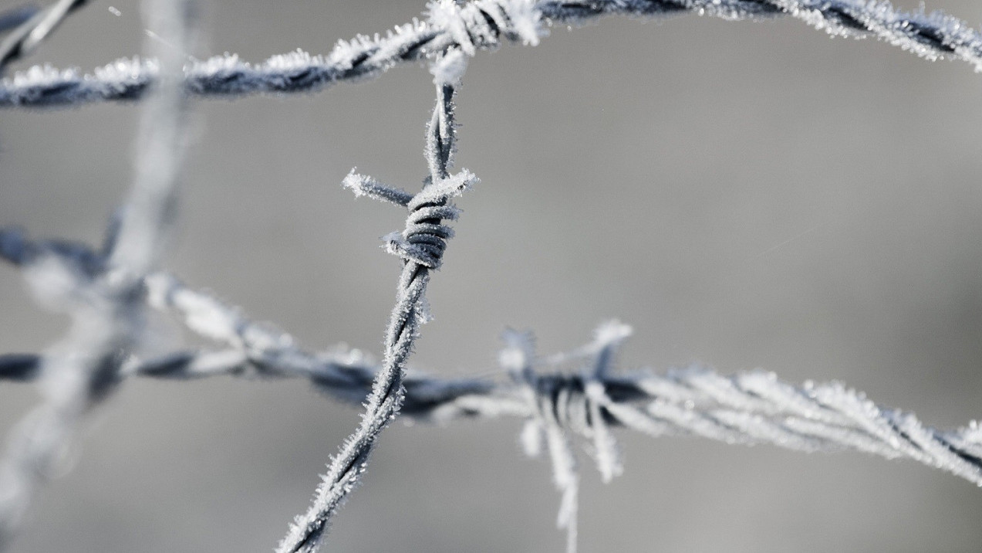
Input: Is the wire twist knot at 419,215 small enough across to fit a 2.2 inches opening? Format: JSON
Output: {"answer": true}
Input: Depth to the wire twist knot at 419,215, please. Give it in inches. Format: JSON
Output: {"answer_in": 10}
